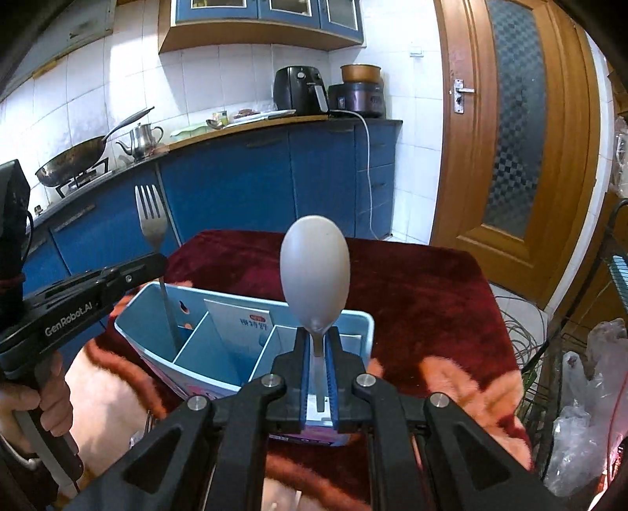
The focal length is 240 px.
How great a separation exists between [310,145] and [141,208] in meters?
0.845

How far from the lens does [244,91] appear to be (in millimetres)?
976

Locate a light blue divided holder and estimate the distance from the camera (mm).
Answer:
(219, 346), 194 mm

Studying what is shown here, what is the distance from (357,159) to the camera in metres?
1.062

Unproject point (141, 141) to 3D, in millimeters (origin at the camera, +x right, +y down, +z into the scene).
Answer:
(-734, -556, 708)

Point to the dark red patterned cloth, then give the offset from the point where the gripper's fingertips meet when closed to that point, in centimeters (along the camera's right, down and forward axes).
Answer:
(411, 282), offset (13.4, -2.3, 18.8)

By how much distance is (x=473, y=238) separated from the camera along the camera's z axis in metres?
1.086

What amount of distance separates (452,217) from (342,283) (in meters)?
1.301

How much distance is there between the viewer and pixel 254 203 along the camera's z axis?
80.5 cm

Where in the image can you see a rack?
(554, 380)

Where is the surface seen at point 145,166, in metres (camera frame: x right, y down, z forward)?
(-0.467, -0.294, 0.495)

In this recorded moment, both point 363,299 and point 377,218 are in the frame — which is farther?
point 377,218

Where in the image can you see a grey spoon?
(315, 271)

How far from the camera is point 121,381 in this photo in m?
0.200

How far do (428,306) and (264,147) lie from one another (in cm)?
72.2

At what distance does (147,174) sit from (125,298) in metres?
0.396

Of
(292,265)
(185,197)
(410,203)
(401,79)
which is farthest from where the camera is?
(410,203)

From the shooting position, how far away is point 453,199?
1070mm

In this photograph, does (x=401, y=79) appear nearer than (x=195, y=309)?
No

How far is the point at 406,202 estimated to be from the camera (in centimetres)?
140.0

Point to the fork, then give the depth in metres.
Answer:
[151,220], 0.153 metres

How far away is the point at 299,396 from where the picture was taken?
0.240ft
